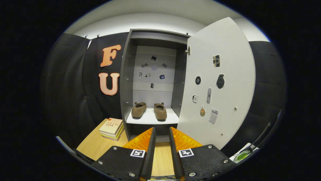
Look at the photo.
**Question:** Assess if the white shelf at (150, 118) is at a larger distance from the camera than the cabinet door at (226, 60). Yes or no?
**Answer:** yes

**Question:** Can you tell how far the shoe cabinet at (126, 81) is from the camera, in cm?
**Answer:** about 46.7 cm

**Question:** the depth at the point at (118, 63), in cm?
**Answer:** about 77.6 cm

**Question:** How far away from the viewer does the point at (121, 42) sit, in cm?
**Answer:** about 72.9 cm

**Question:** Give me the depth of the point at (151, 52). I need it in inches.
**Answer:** about 25.4 in

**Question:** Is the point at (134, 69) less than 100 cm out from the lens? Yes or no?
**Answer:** yes

